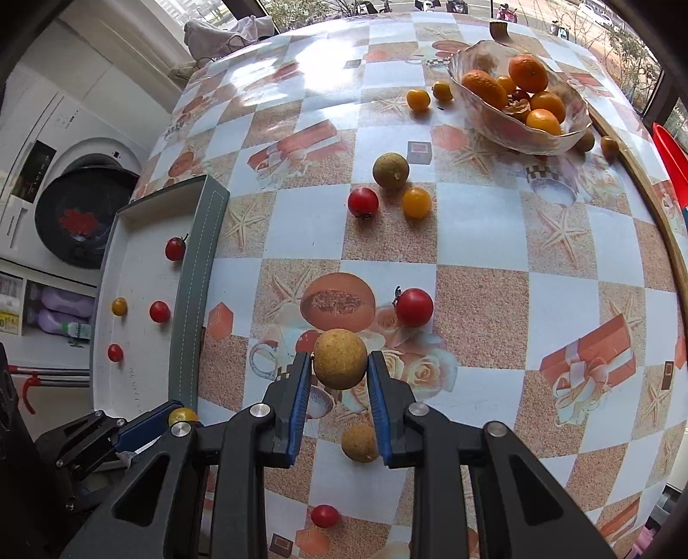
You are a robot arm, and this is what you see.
**Ignore everything else; how wide is the brown longan, in millimeters?**
24

**Which is the closer of the two, the red tomato or the brown longan?**
brown longan

